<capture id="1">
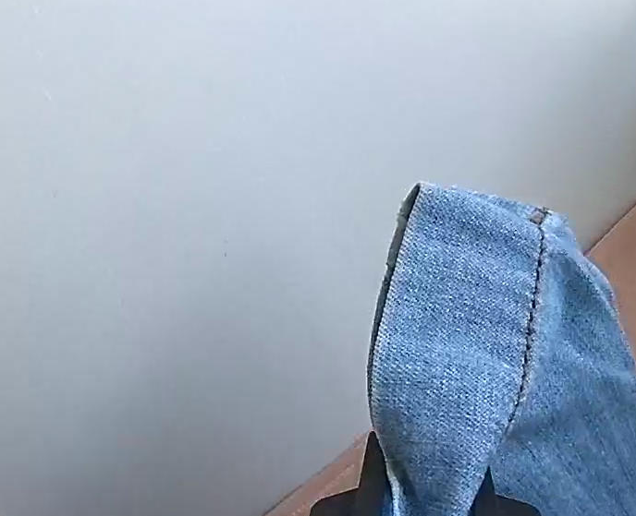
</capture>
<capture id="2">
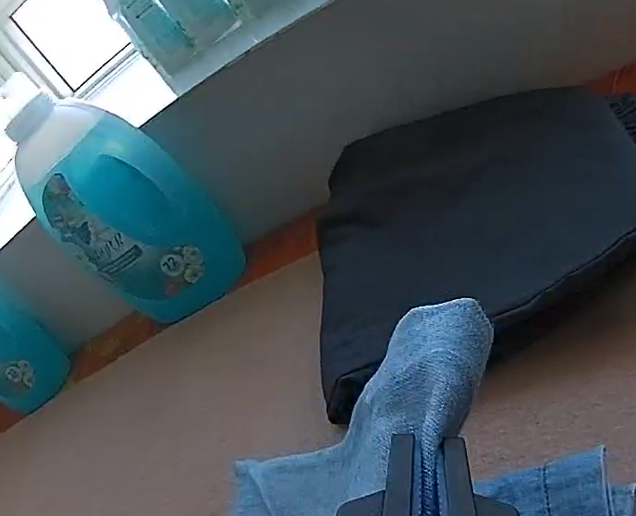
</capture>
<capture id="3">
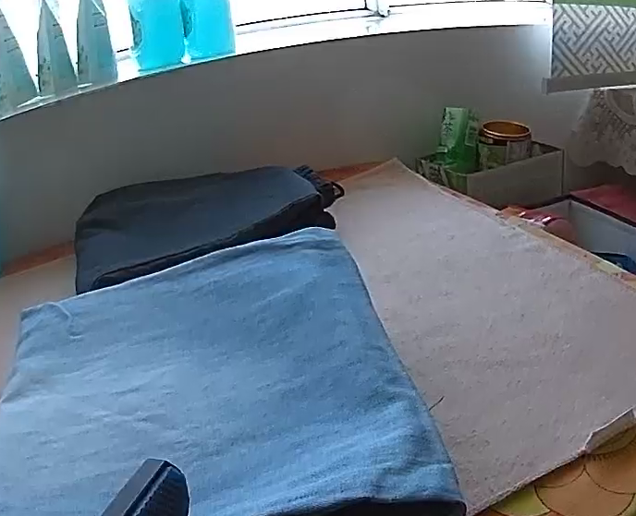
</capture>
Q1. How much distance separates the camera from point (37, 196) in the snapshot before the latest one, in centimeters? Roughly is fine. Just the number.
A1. 51

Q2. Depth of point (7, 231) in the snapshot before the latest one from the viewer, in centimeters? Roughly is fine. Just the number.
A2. 69

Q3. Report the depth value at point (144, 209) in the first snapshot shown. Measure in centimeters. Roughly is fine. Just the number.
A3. 24

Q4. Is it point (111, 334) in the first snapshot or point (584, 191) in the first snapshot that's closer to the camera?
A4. point (111, 334) in the first snapshot

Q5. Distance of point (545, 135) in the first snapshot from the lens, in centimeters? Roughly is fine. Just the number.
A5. 31

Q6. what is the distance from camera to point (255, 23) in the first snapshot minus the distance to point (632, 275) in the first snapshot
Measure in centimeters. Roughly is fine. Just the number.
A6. -13

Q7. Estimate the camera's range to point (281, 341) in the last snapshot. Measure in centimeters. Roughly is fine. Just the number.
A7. 31

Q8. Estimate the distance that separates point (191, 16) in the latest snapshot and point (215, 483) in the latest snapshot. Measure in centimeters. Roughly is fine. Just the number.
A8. 69

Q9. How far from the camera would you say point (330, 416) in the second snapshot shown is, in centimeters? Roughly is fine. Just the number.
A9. 36

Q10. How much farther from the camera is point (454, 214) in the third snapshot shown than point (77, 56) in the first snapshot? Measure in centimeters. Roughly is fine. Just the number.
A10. 39

